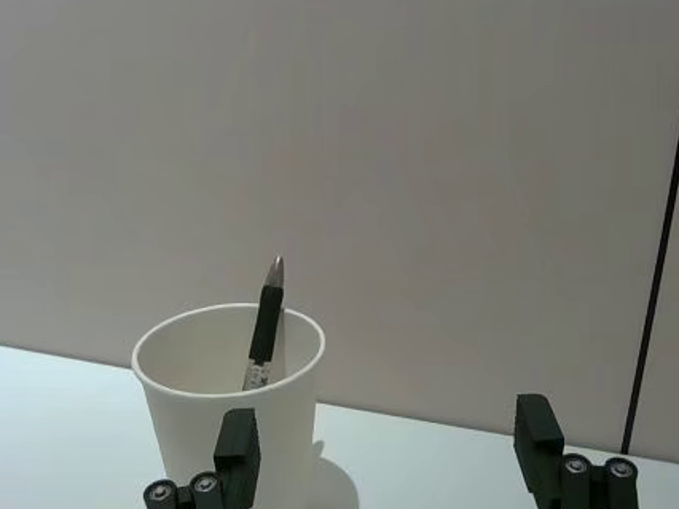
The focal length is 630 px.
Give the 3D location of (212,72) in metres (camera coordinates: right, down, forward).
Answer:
(-0.079, -0.113, 0.392)

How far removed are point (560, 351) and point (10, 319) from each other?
1.401ft

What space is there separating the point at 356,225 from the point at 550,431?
26.1 cm

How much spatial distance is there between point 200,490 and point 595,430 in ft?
1.063

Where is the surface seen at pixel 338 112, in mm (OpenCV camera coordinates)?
(0, -85, 376)

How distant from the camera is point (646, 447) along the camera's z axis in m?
0.387

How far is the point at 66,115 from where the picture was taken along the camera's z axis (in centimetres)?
43.7

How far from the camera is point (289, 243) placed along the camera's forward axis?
16.47 inches

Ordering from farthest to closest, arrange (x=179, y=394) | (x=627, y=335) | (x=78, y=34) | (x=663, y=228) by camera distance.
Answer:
(x=78, y=34)
(x=627, y=335)
(x=663, y=228)
(x=179, y=394)

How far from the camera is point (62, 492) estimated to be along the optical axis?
37.7cm

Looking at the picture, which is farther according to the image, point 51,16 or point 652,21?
point 51,16

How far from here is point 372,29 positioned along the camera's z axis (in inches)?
13.85

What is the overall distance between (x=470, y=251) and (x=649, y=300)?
0.350ft

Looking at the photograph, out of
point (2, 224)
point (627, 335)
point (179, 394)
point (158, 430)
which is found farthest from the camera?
point (2, 224)

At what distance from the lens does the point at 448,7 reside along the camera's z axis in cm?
33.5

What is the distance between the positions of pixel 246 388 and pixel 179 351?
39 mm

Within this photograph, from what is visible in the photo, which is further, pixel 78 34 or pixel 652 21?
pixel 78 34

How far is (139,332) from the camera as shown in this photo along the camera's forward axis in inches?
19.14

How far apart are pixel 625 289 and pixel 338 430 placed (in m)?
0.205

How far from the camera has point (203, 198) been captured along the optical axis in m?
0.427

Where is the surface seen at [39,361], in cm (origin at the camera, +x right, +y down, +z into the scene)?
(-23.5, 8.4, 50.4)

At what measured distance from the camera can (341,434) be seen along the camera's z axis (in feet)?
1.378

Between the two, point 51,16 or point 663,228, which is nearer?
point 663,228
